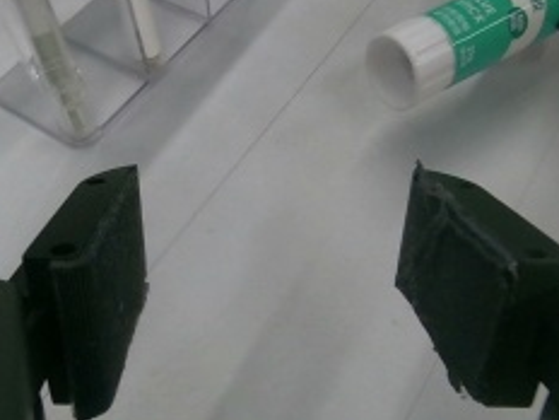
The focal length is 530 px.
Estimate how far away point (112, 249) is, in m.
0.089
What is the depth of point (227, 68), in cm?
21.7
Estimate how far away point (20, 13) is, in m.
0.175
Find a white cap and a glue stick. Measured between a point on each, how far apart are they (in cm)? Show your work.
White cap: pixel (418, 78), depth ≈ 16.2 cm
Glue stick: pixel (439, 47), depth ≈ 15.9 cm
Difference across the image ≈ 1.0 cm
Depth difference = 16.2 − 15.9 = 0.3 cm
Straight-line distance = √(difference across the image² + depth difference²) = √(1.0² + 0.3²) = 1.0 cm
